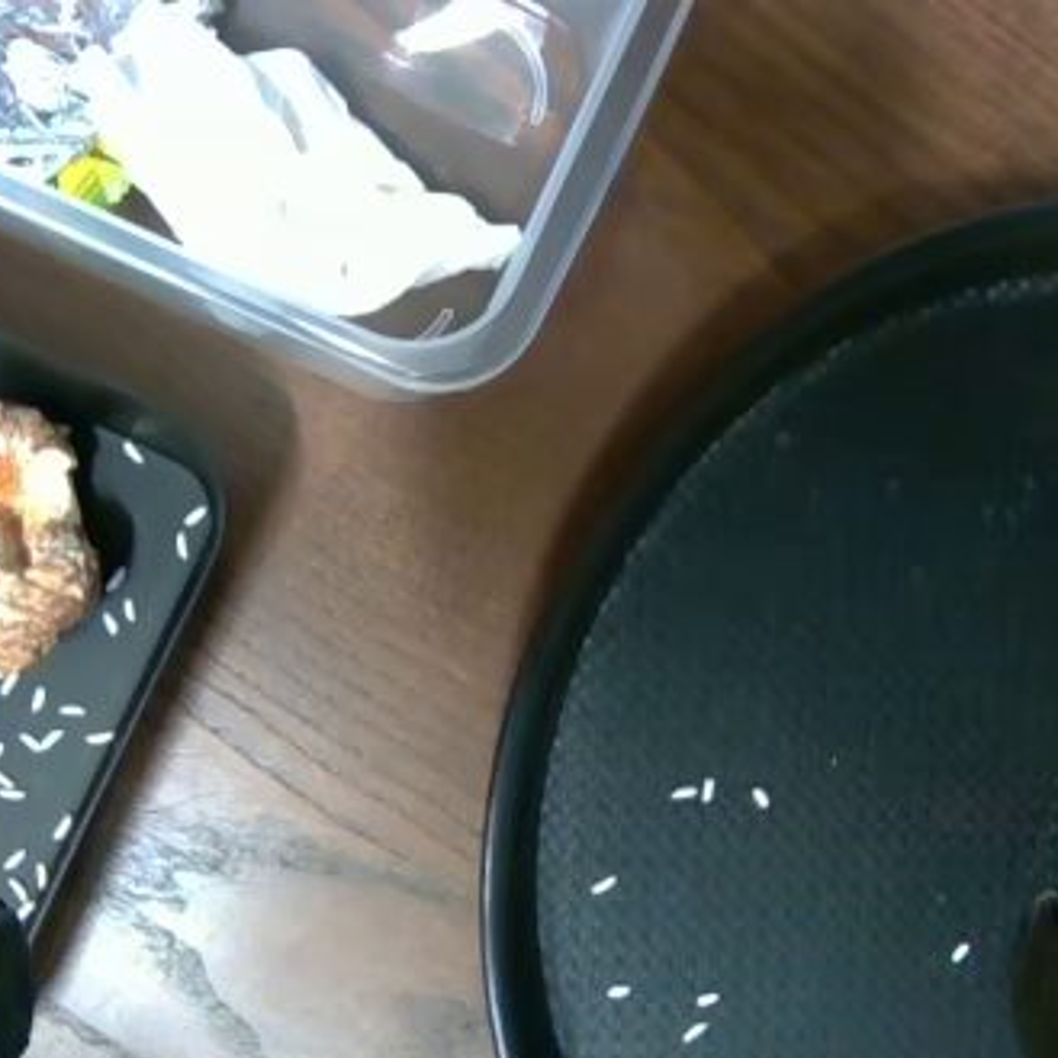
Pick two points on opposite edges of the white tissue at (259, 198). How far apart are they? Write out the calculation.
Actual size ≈ 5.1 cm
Edge pixels: (209, 262), (342, 96)
Size in pixels = √((342 - 209)² + (262 - 96)²) = 213 px
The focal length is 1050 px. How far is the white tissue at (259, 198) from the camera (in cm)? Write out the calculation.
Distance from the camera = focal length × actual size / size in pixels = 1050 × 5.1 / 213 = 25.1 cm
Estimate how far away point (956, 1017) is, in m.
0.29
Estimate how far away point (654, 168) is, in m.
0.28
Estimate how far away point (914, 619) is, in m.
0.29
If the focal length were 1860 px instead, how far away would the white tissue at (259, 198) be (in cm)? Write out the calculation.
Distance from the camera = focal length × actual size / size in pixels = 1860 × 5.1 / 213 = 44.5 cm
